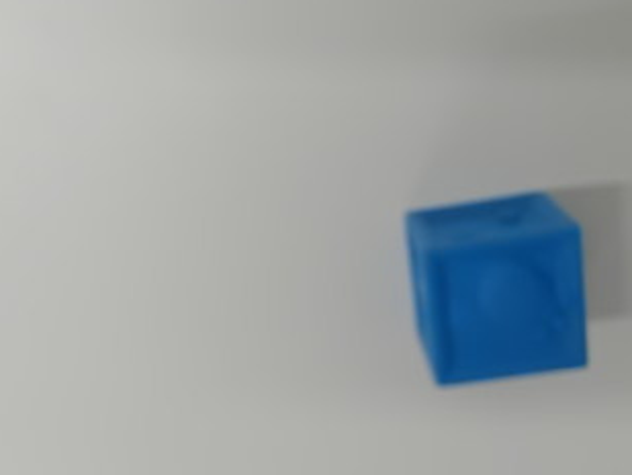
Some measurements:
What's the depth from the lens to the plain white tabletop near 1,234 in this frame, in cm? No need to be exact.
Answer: Roughly 41 centimetres.
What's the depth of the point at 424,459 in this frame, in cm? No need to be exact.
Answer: Roughly 44 centimetres.
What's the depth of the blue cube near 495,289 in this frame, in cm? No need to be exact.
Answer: Roughly 37 centimetres.
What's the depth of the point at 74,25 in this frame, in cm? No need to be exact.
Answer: Roughly 39 centimetres.
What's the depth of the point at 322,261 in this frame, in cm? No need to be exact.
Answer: Roughly 42 centimetres.
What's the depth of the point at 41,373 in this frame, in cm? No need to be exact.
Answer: Roughly 42 centimetres.
